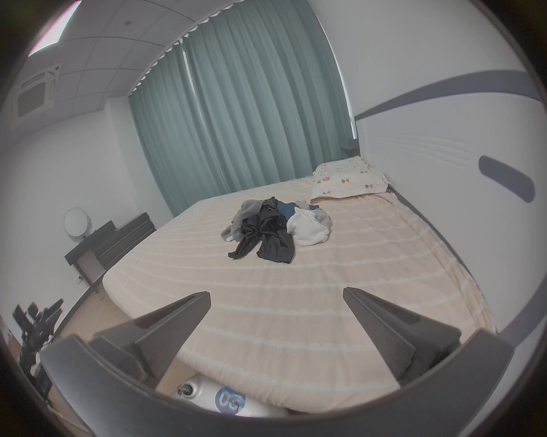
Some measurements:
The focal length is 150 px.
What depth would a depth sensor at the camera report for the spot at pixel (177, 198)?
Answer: About 2.45 m
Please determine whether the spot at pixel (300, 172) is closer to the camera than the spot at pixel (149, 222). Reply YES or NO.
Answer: YES
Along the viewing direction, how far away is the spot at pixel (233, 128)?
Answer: About 1.58 m
